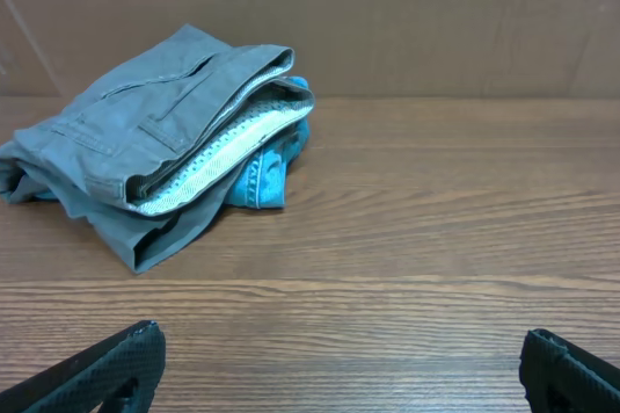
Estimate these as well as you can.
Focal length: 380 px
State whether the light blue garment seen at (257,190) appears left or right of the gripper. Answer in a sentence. Measured against the claw, the light blue garment seen at (257,190) lies left.
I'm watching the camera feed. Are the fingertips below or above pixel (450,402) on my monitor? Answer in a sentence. In the camera image, the fingertips are above pixel (450,402).
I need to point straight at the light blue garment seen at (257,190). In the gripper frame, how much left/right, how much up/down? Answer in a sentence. It's 3.3 in left and 2.8 in down in the gripper's frame.
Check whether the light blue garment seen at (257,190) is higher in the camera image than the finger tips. Yes.
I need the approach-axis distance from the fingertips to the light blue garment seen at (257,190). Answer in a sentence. Ignoring sideways offset, the light blue garment seen at (257,190) is ahead of the fingertips along the gripper's axis by 10.4 in.
